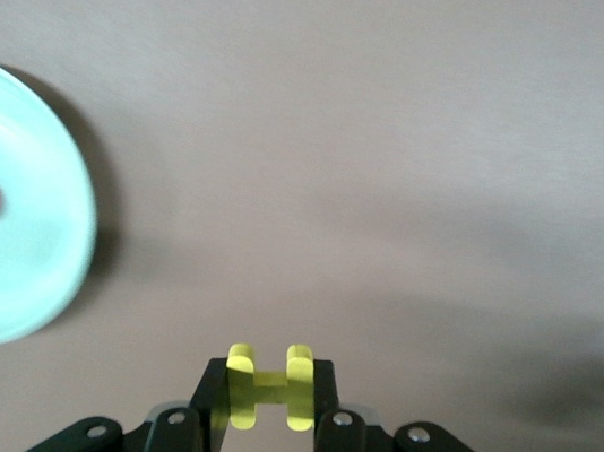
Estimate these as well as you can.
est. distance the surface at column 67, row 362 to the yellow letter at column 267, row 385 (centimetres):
25.6
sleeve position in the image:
not visible
